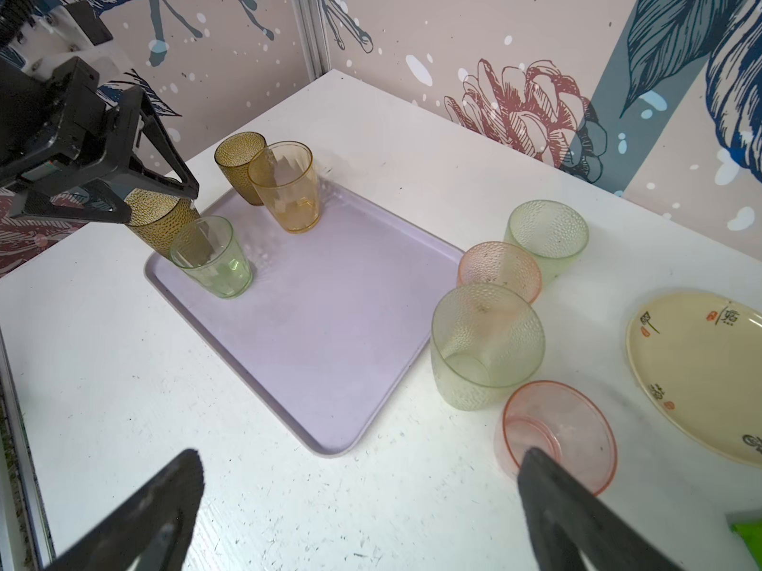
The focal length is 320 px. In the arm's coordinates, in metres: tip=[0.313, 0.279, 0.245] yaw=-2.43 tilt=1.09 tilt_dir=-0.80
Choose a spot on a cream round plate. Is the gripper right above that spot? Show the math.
Cream round plate: at (723, 376)
Going straight down, the gripper lands at: (392, 501)
Error right in the picture ≈ 0.317 m
Error up in the picture ≈ 0.087 m
Picture right, in the arm's axes = (cos(yaw), sin(yaw)) = (cos(-2.43), sin(-2.43)) = (-0.757, -0.653)
Picture up, in the arm's axes = (-sin(yaw), cos(yaw)) = (0.653, -0.757)
Move = error right * picture right + error up * picture up = 0.317 * (-0.757, -0.653) + 0.087 * (0.653, -0.757) = (-0.183, -0.273) m
Target = tip + move = (0.313, 0.279) + (-0.183, -0.273) = (0.130, 0.006) m
Length of the move = sqrt((-0.183)^2 + (-0.273)^2) = 0.329 m
Lined up (within 0.02 m)? 0.329 >= 0.02, so no
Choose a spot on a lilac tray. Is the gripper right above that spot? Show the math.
Lilac tray: at (341, 321)
Going straight down, the gripper lands at: (392, 501)
Error right in the picture ≈ -0.048 m
Error up in the picture ≈ 0.168 m
Picture right, in the arm's axes = (cos(yaw), sin(yaw)) = (cos(-2.43), sin(-2.43)) = (-0.757, -0.653)
Picture up, in the arm's axes = (-sin(yaw), cos(yaw)) = (0.653, -0.757)
Move = error right * picture right + error up * picture up = -0.048 * (-0.757, -0.653) + 0.168 * (0.653, -0.757) = (0.146, -0.096) m
Target = tip + move = (0.313, 0.279) + (0.146, -0.096) = (0.459, 0.183) m
Length of the move = sqrt(0.146^2 + (-0.096)^2) = 0.175 m
Lined up (within 0.02 m)? 0.175 >= 0.02, so no
